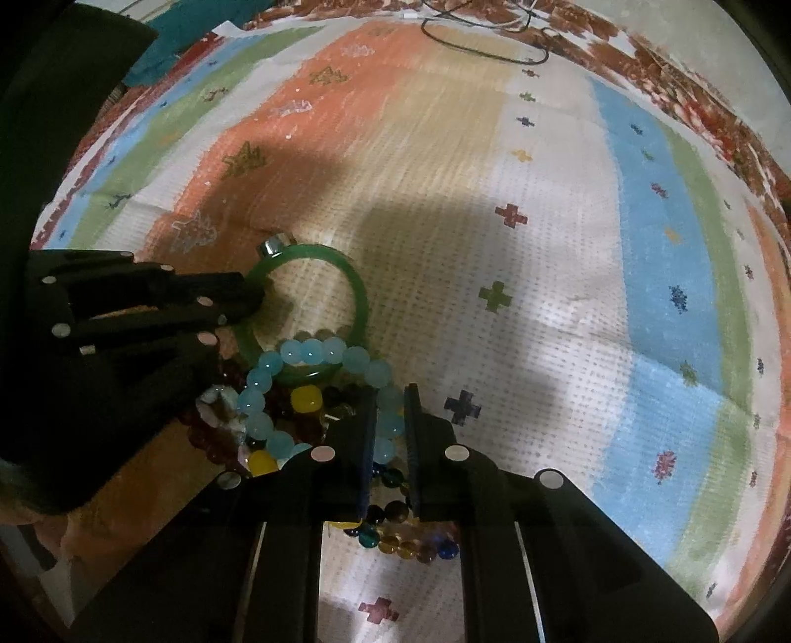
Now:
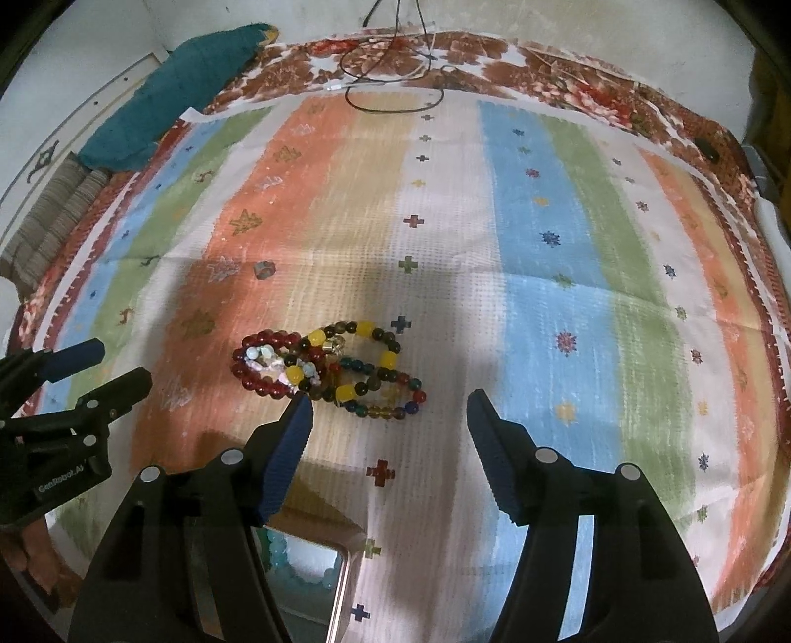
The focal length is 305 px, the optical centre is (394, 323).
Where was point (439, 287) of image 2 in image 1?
[539, 355]
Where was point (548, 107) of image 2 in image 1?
[660, 111]
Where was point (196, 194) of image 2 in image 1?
[196, 116]
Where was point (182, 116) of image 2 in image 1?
[214, 30]
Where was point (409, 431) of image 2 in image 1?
[433, 575]
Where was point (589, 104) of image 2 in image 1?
[697, 124]
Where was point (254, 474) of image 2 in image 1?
on the gripper
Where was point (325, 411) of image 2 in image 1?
hidden
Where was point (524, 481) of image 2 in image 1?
on the gripper
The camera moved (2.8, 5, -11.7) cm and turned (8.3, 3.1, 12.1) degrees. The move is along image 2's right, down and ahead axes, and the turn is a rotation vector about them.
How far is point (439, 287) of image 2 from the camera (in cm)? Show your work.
Match in image 1: (539, 355)
Lens distortion: too large to triangulate
Depth ≈ 25.3 cm
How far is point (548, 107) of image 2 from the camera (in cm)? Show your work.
Match in image 1: (660, 111)
Lens distortion: too large to triangulate
Depth ≈ 42.5 cm
